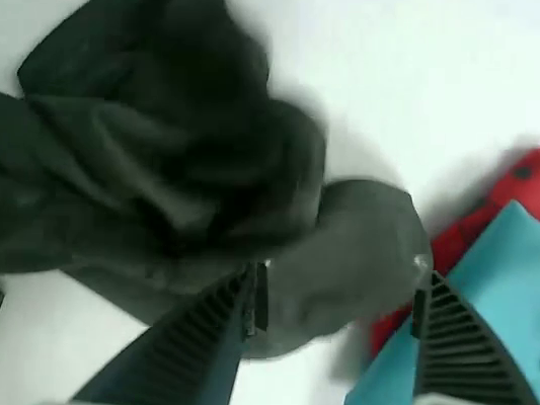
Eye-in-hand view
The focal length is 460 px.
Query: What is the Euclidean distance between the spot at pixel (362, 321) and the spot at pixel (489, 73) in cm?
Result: 14.4 cm.
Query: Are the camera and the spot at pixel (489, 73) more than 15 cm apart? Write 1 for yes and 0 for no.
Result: 1
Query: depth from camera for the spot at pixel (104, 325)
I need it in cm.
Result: 23.9 cm.
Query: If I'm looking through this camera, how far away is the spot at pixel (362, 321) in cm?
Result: 24.6 cm.
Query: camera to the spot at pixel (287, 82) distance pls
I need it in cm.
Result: 22.2 cm.
